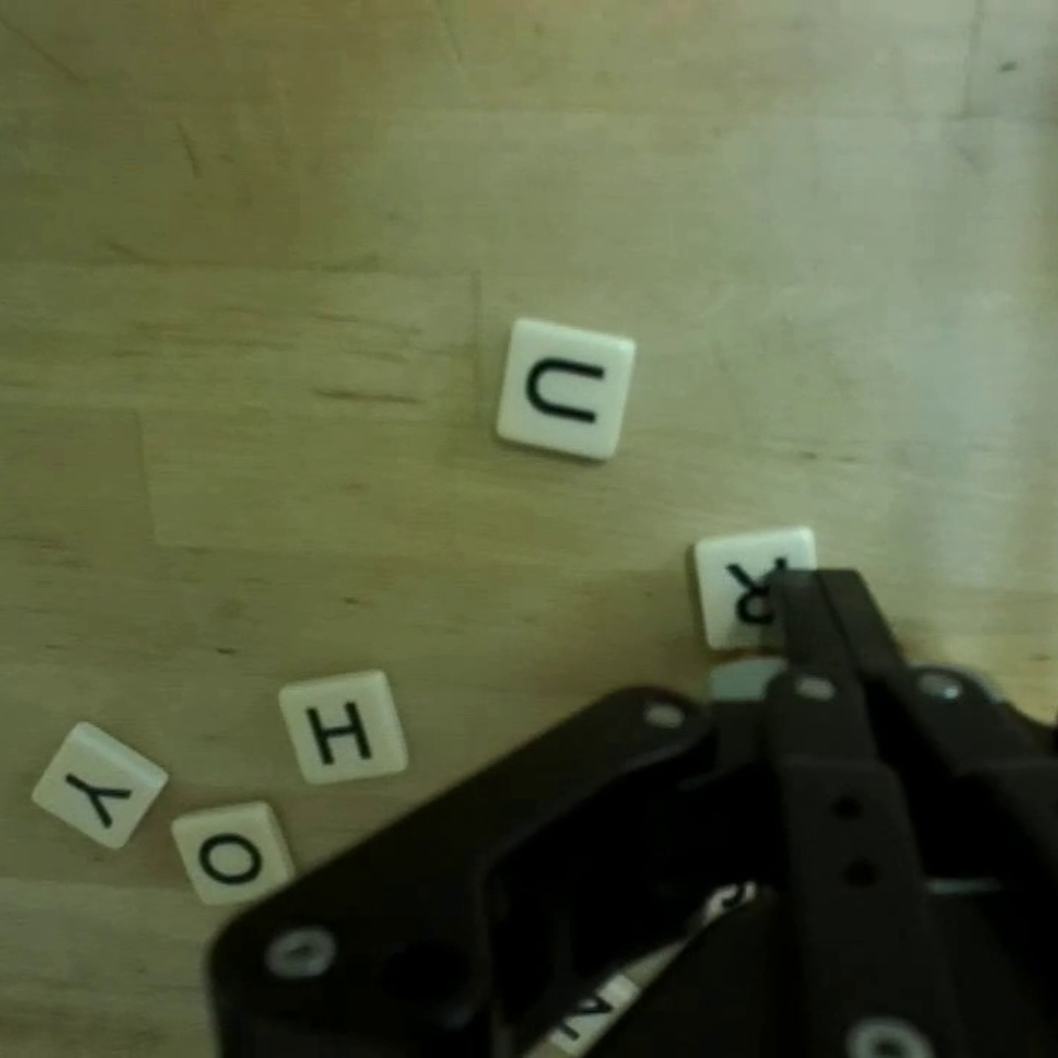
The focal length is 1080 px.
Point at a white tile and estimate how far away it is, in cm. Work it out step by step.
Position in the image: (569, 365)
Endpoints: (504, 377), (627, 401)
Size in pixels = √((627 − 504)² + (401 − 377)²) = 125 px
Real size ≈ 1.9 cm
Distance = focal length × real size ÷ size in pixels = 1080 × 1.9 ÷ 125 = 16.4 cm
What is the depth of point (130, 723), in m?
0.194
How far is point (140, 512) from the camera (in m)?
0.180
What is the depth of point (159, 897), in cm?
20.6
